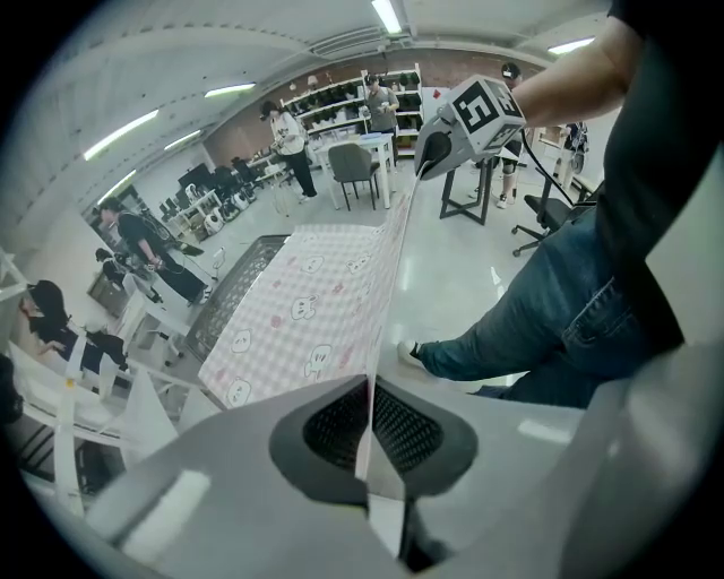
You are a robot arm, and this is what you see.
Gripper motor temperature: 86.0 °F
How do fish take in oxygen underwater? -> Most fish take in oxygen from the water through their gills.
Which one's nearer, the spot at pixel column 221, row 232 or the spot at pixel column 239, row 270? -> The spot at pixel column 239, row 270
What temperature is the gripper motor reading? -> 86.0 °F
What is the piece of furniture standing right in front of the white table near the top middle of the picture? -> A grey chair
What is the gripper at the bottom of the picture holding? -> A pink and white checked cloth
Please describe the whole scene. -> This is a wide fisheye view of a bright indoor workspace with a pale floor, strip lights and several people standing or working around the room. In front, a checked cloth with cartoon faces is being held up by two grippers. Shelves with plants stand against the far wall, and a person in jeans is close by on the right.
